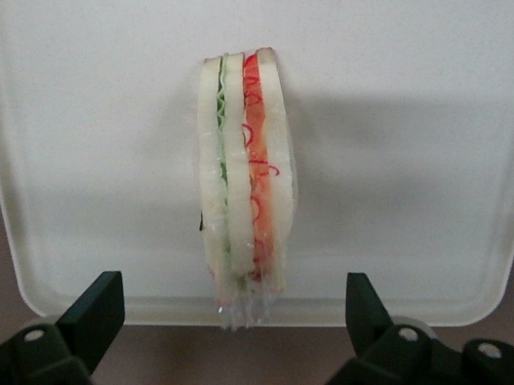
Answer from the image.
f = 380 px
sideways offset the tray near x=419, y=112 vs gripper
A: 11.9 cm to the left
B: 11.9 cm to the right
Answer: B
On the wrist camera, does the arm need to shift up or down to be pointed dead at the sandwich near x=244, y=209?
A: down
B: up
Answer: B
What distance along the pointing axis separates the jaws from the tray near x=419, y=112?
A: 42.7 cm
B: 10.8 cm
C: 21.5 cm
Answer: B
Looking down the gripper's axis, how far ahead of the tips is the sandwich near x=244, y=209?
A: 1.8 cm
B: 2.9 cm
Answer: B
